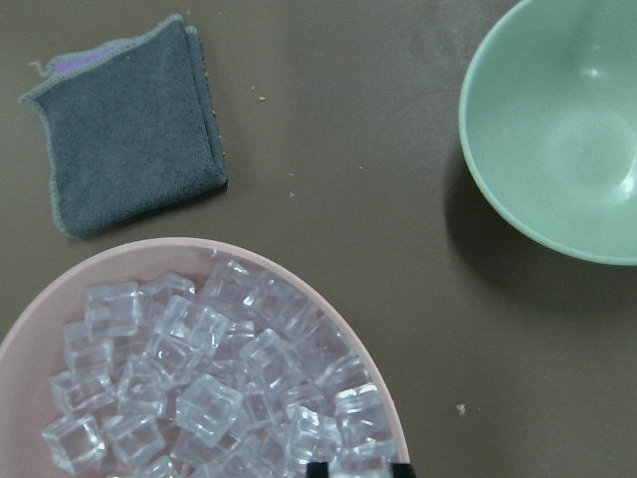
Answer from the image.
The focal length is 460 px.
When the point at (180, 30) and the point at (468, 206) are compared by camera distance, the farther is the point at (180, 30).
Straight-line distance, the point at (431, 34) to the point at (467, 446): 239 millimetres.
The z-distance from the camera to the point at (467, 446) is 247 millimetres.
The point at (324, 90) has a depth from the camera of 293 millimetres.
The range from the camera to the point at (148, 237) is 311 millimetres.
